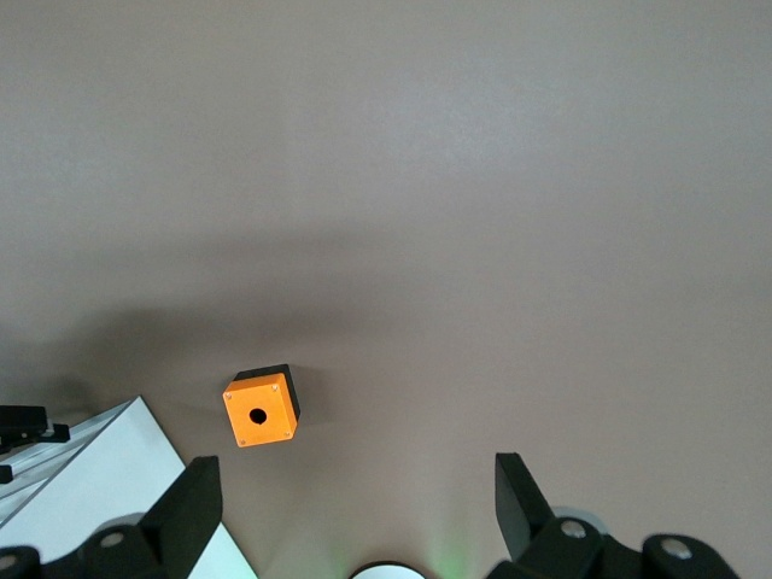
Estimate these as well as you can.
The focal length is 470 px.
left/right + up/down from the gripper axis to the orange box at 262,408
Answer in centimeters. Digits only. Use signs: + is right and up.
-14.1, -13.1
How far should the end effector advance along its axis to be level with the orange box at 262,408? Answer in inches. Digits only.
15.7
